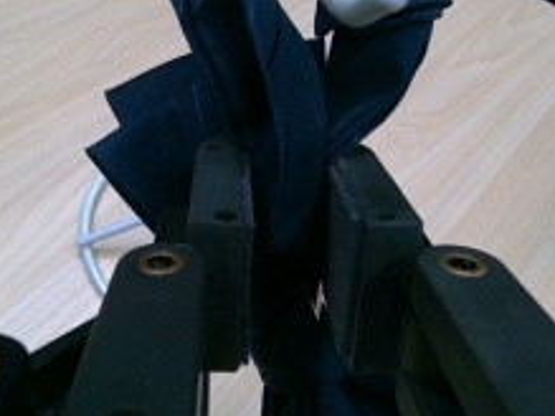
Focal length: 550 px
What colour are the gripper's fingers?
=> The gripper's fingers are black.
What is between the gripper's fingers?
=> A bunched piece of dark fabric is between the fingers.
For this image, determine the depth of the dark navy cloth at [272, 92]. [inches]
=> roughly 3.9 inches
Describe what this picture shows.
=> A black two-fingered gripper is around a bunched piece of dark navy fabric above a light wood-grain surface, with a pale curved ring-like object partly visible on the left.
